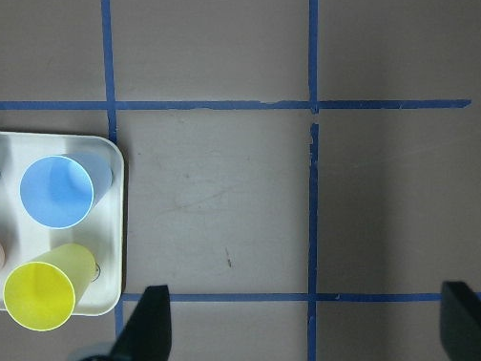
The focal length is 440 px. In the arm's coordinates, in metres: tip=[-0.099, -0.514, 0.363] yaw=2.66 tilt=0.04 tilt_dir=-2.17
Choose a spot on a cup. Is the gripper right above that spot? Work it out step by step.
Cup: at (61, 186)
Where the gripper would land: (280, 159)
Error right in the picture: about -0.249 m
Error up in the picture: about -0.022 m
Picture right, in the arm's axes = (cos(yaw), sin(yaw)) = (cos(2.66), sin(2.66)) = (-0.886, 0.463)
Picture up, in the arm's axes = (-sin(yaw), cos(yaw)) = (-0.463, -0.886)
Move = error right * picture right + error up * picture up = -0.249 * (-0.886, 0.463) + (-0.022) * (-0.463, -0.886) = (0.231, -0.096) m
Goal = tip + move = (-0.099, -0.514) + (0.231, -0.096) = (0.132, -0.610) m
Distance to move = sqrt(0.231^2 + (-0.096)^2) = 0.250 m
Lined up (within 0.02 m)? 0.250 >= 0.02, so no
